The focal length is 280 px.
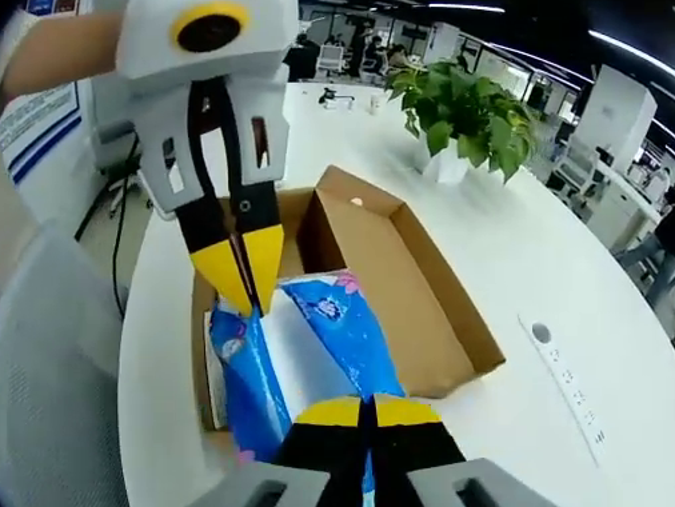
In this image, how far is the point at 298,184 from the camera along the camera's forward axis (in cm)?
55.8

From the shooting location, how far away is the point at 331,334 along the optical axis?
0.139 m

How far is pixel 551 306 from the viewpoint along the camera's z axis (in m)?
0.391

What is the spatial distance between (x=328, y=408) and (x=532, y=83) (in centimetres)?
667.2

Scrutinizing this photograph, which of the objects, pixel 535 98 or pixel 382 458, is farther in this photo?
pixel 535 98

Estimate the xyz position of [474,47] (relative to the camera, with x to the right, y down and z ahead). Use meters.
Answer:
(2.794, -4.621, 4.382)

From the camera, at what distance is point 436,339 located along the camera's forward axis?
28.5cm

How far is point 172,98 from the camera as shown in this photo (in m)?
0.100

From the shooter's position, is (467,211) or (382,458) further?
(467,211)

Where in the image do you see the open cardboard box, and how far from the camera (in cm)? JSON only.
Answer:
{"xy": [400, 290], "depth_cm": 31.6}

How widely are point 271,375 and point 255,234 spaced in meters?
0.070

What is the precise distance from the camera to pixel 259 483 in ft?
0.156

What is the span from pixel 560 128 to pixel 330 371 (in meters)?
5.814

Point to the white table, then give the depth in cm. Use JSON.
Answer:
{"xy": [540, 276], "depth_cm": 44.4}

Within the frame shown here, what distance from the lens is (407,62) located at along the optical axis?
499.6cm

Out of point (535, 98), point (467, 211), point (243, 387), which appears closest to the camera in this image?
point (243, 387)

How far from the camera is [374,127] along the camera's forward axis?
89.8 cm

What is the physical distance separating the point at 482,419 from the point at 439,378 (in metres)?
0.102

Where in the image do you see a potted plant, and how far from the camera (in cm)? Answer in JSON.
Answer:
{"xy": [464, 114], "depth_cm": 48.6}

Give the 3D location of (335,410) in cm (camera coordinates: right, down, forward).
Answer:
(-0.2, 5.5, 8.8)
